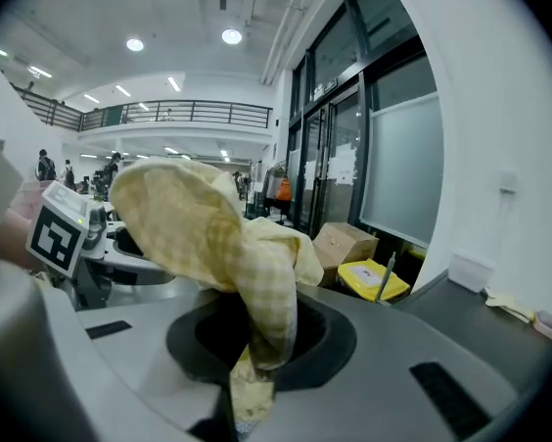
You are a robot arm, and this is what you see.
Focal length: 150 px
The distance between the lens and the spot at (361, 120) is 1290 millimetres.
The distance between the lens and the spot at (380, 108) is 1176 millimetres.
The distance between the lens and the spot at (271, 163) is 3939 millimetres.
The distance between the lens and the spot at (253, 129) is 3915 millimetres.
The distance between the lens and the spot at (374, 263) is 999 millimetres.
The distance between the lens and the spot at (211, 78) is 3153 millimetres.
